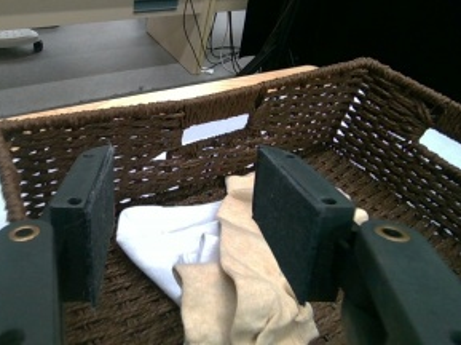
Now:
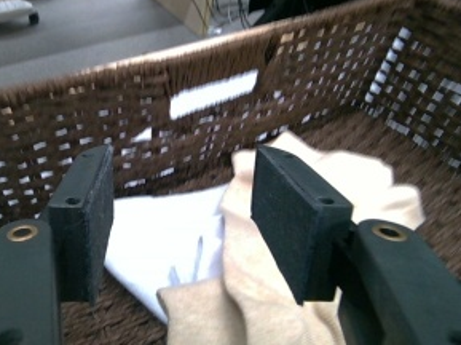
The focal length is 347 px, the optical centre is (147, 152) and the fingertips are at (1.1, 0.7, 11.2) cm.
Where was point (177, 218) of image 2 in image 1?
[182, 223]
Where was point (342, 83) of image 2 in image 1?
[314, 128]
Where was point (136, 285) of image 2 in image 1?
[152, 268]
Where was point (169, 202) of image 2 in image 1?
[175, 211]
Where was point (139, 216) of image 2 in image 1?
[151, 220]
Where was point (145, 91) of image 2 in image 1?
[166, 123]
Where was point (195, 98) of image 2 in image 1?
[201, 131]
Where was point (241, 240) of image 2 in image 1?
[234, 237]
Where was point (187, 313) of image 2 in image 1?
[195, 281]
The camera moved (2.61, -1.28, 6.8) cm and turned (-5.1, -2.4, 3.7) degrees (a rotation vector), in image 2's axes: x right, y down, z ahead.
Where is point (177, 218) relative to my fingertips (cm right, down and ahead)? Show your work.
Match in image 1: (182, 223)
Lens distortion: small
With the camera's turn undone = (182, 223) rotated by (5.1, 2.4, -3.7) degrees = (200, 189)
Shift in y = 189 − 218 = -29 px
Pixels from centre = 189 − 152 = 37 px
Depth = (focal length × move down − pixels from centre × move ahead) / shift = (347 × (-1.28) − 37 × 6.8) / (-29) = (-444.16 − 251.6) / (-29) = -695.76 / (-29) = 24.0 cm
Right of the camera = (x − centre x) × depth / focal length = (177 − 147) × 24.0 / 347 = 2.1 cm
Down from the camera = (y − centre y) × depth / focal length = (218 − 152) × 24.0 / 347 = 4.6 cm
From the fingertips = (right, down, depth) − fingertips = (2.1, 4.6, 24.0) − (1.1, 0.7, 11.2) = (1.0, 3.9, 12.8) cm
Between the fingers? no
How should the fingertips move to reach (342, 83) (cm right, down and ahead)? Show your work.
Match in image 1: (314, 128)
Lens distortion: small
With the camera's turn undone = (314, 128) rotated by (5.1, 2.4, -3.7) degrees = (331, 84)
Shift in x = 331 − 342 = -11 px
Pixels from centre = 331 − 147 = 184 px
Depth = (focal length × move right − pixels from centre × move ahead) / shift = (347 × 2.61 − 184 × 6.8) / (-11) = (905.67 − 1251.2) / (-11) = -345.53 / (-11) = 31.4 cm
Right of the camera ≈ 17.9 cm
Down from the camera ≈ -6.3 cm
From the fingertips = (right, down, depth) − fingertips = (17.9, -6.3, 31.4) − (1.1, 0.7, 11.2) = (16.8, -7.0, 20.2) cm
Between the fingers? no
